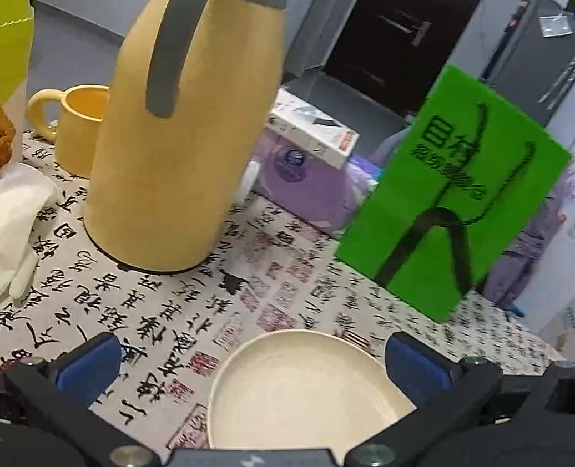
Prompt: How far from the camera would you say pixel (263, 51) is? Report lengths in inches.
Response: Somewhere near 11.3 in.

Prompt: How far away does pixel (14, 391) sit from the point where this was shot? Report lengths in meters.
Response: Approximately 0.074 m.

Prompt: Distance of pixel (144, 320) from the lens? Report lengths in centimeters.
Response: Estimated at 33.2 cm.

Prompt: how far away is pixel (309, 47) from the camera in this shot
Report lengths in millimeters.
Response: Roughly 3732 mm.

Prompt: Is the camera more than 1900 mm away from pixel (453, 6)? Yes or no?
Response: Yes.

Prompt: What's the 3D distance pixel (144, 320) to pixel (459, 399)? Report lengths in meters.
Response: Approximately 0.301 m.

